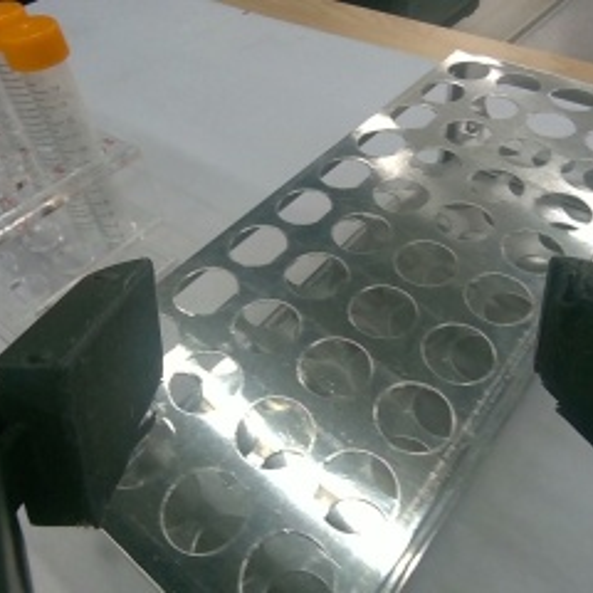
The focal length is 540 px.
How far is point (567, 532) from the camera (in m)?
0.179
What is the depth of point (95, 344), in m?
0.075
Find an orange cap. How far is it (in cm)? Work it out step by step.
Location: (33, 43)
Endpoints: (5, 58), (61, 32)
Size in pixels = sqrt((61 - 5)**2 + (58 - 32)**2) = 62 px
Actual size ~ 2.0 cm
Distance = focal length * actual size / size in pixels = 540 * 2.0 / 62 = 17.4 cm
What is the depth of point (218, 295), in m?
0.158
